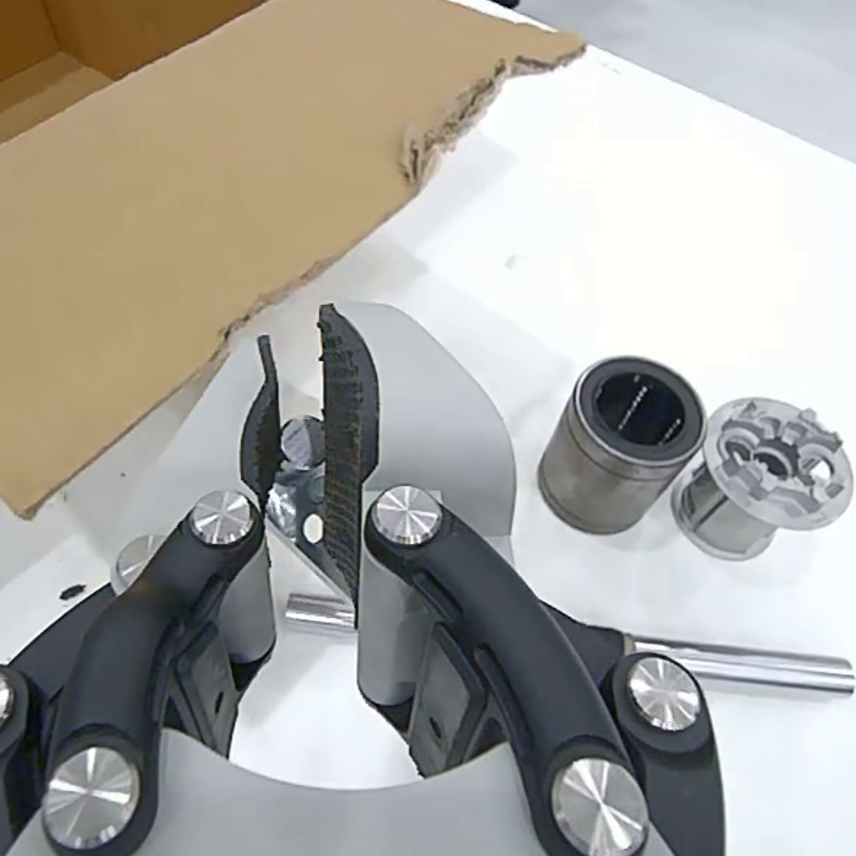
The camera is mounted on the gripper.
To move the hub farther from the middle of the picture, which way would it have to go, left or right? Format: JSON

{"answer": "right"}

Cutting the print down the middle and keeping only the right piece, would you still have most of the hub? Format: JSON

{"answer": "yes"}

